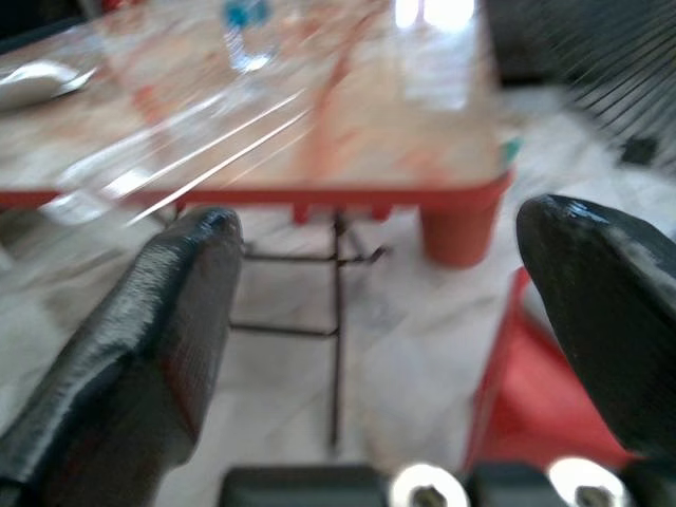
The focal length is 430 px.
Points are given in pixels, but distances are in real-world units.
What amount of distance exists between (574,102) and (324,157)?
21.6cm

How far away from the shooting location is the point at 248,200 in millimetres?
287

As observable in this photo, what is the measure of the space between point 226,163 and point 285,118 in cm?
7.6

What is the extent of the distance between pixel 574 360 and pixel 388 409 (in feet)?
2.91

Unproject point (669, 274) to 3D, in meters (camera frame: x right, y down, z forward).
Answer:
(0.049, 0.004, 0.062)

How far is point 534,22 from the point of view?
336 millimetres

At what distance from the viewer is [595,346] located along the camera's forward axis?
0.241 ft

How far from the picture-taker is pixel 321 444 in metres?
0.87

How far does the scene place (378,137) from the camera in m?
0.31

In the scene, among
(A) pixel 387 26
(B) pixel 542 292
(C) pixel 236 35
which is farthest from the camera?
(A) pixel 387 26

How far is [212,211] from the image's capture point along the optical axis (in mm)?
89

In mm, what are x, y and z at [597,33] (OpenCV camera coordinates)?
(198, -166, 319)

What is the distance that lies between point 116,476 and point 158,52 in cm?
69.8

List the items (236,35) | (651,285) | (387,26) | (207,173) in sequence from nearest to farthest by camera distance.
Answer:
(651,285) < (207,173) < (236,35) < (387,26)

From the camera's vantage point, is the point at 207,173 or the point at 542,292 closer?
the point at 542,292

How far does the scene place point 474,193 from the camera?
25.1 cm

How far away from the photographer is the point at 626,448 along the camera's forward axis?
68mm

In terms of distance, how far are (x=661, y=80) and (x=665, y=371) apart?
1.119 ft

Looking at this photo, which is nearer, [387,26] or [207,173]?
[207,173]

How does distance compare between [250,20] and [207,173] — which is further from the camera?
[250,20]

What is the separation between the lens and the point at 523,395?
45.0 centimetres

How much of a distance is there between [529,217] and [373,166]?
19.4 cm

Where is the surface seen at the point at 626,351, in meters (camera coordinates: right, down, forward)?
(0.046, 0.016, 0.066)
